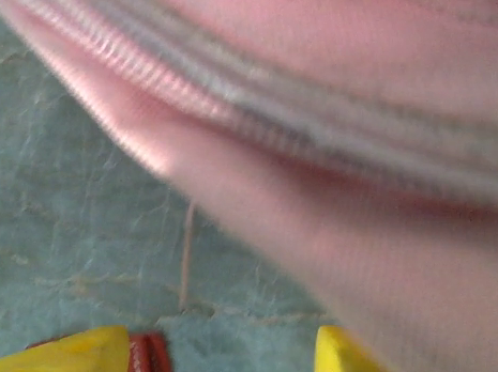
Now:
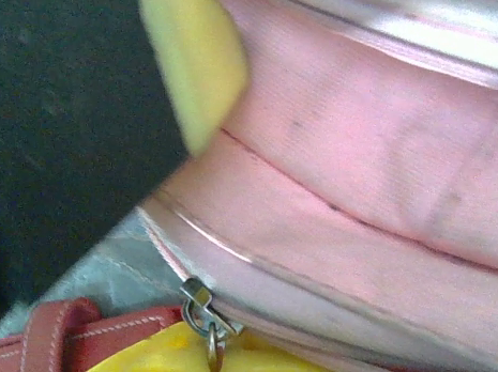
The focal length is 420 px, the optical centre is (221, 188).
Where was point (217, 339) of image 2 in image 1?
moved
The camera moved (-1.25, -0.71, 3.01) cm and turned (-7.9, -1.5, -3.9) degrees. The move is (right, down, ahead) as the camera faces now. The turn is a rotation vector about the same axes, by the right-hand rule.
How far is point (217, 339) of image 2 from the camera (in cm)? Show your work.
In image 1: it moved, so can't triangulate
Estimated depth ≈ 8.1 cm
